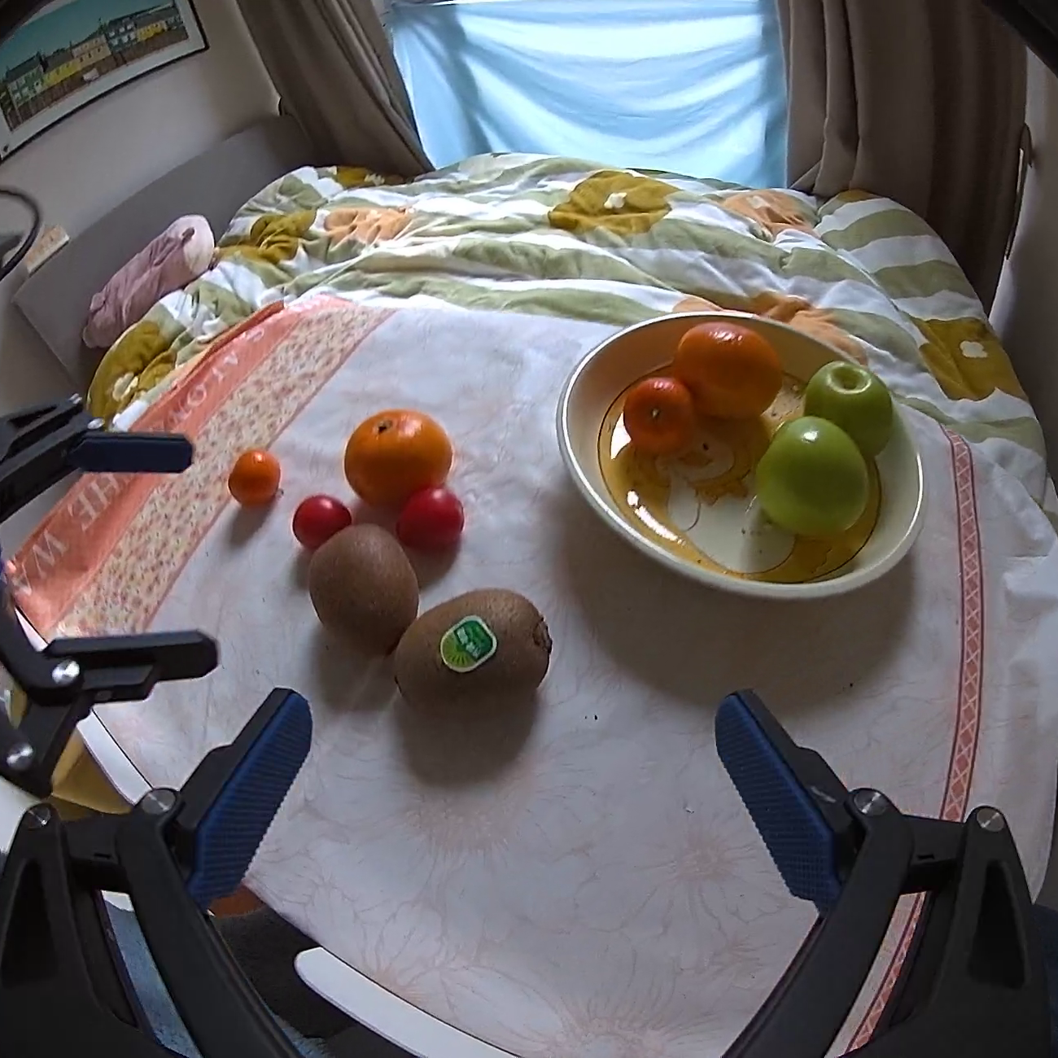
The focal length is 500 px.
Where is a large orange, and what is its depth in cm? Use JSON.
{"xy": [397, 453], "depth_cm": 23.9}
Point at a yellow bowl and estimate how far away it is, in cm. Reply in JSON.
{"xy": [692, 512], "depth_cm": 23.1}
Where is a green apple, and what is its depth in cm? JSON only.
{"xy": [814, 483], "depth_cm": 17.6}
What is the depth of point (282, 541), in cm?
27.8
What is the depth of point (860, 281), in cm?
53.2
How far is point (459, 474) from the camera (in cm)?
27.7
